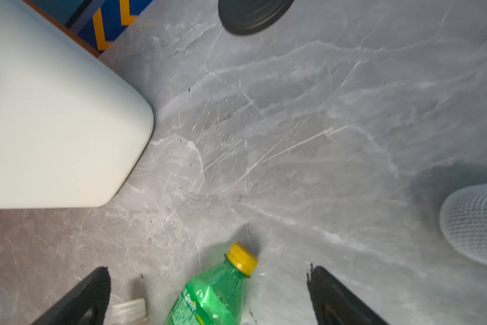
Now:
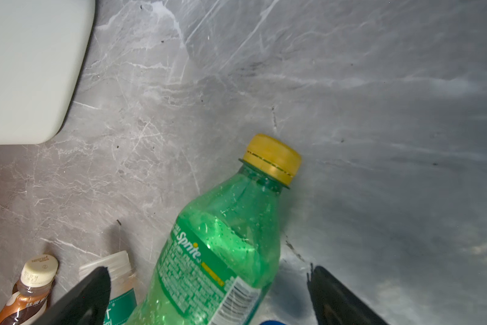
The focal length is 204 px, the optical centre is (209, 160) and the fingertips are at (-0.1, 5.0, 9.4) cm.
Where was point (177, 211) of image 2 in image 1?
[184, 276]
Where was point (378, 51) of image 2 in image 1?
[301, 209]
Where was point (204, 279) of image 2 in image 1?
[196, 324]
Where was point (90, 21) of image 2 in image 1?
[147, 137]
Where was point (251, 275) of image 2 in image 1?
out of view
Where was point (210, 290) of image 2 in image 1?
out of view
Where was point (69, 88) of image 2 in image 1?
[125, 173]
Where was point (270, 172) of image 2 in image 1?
[238, 267]
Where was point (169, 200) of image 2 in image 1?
[180, 267]
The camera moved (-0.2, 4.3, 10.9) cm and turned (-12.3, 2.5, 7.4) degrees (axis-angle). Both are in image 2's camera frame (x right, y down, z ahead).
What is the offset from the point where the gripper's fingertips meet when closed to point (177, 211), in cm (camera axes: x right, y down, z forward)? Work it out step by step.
In image 1: (184, 276)
Lens distortion: small, but non-square pixels can throw off triangulation
Depth ~ 16.9 cm
Right of the camera ~ -2.6 cm
Down from the camera ~ 3.9 cm
Offset = (right, down, depth) - fingertips = (-2.6, 3.9, 16.9) - (-0.1, 5.0, 9.4) = (-2.5, -1.1, 7.5) cm
Between the fingers? no
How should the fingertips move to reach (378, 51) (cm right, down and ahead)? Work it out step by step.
In image 1: (301, 209)
Lens distortion: small, but non-square pixels can throw off triangulation
Depth ~ 10.8 cm
Right of the camera ~ 9.0 cm
Down from the camera ~ -5.4 cm
Offset = (right, down, depth) - fingertips = (9.0, -5.4, 10.8) - (-0.1, 5.0, 9.4) = (9.1, -10.4, 1.4) cm
Between the fingers? no
